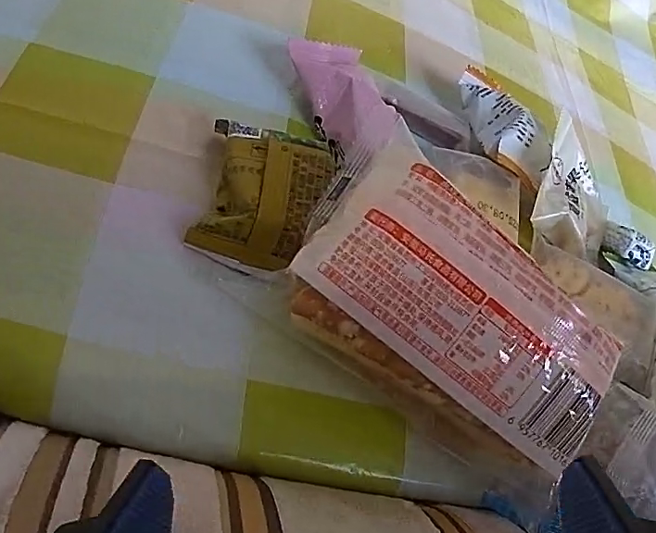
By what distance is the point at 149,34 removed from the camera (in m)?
0.223

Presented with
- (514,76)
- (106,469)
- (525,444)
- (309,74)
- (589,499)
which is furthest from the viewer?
(514,76)

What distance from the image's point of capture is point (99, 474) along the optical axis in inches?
5.14

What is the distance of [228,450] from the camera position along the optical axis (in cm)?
16.1

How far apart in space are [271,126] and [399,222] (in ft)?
0.303

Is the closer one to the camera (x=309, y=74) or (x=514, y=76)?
(x=309, y=74)

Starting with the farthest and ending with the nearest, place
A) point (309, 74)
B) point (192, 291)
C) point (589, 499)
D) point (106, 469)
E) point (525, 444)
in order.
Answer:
point (309, 74)
point (192, 291)
point (525, 444)
point (106, 469)
point (589, 499)

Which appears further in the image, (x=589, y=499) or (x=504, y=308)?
(x=504, y=308)

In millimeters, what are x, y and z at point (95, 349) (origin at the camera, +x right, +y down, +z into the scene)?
(-69, 23, 157)

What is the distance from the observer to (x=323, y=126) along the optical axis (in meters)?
0.229

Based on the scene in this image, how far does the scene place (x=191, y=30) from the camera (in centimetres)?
23.4

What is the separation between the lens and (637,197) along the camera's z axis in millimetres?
346

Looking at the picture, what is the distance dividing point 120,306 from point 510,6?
37.4cm

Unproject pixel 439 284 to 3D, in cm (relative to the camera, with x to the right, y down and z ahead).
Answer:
(3.0, 0.5, 15.4)

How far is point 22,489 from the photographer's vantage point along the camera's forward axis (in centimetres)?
11.4

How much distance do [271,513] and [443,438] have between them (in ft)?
0.236

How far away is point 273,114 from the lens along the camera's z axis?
23.0 centimetres

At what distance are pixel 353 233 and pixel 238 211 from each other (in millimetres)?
47

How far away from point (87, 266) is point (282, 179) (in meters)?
0.069

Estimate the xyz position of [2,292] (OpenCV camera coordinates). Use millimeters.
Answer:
(-98, 6, 152)

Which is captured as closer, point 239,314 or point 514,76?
point 239,314

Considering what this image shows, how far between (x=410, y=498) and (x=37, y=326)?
5.27 inches

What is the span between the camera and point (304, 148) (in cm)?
19.6
